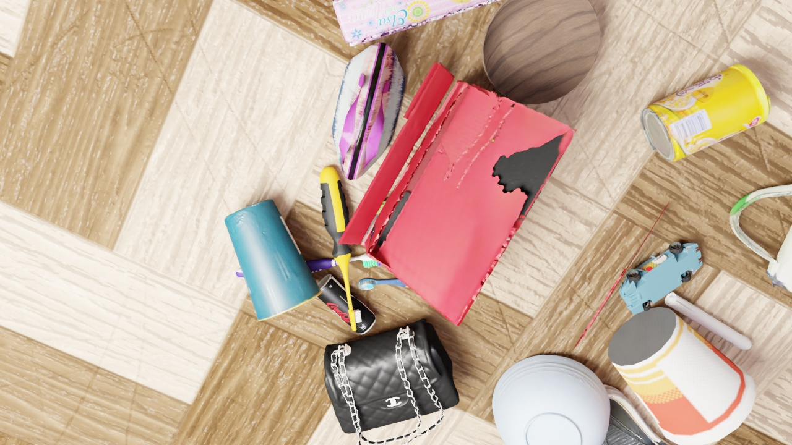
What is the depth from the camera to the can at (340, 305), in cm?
69.5
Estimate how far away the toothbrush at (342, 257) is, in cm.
65.9
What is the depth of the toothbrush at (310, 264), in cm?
68.6
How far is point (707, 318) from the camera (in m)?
0.70
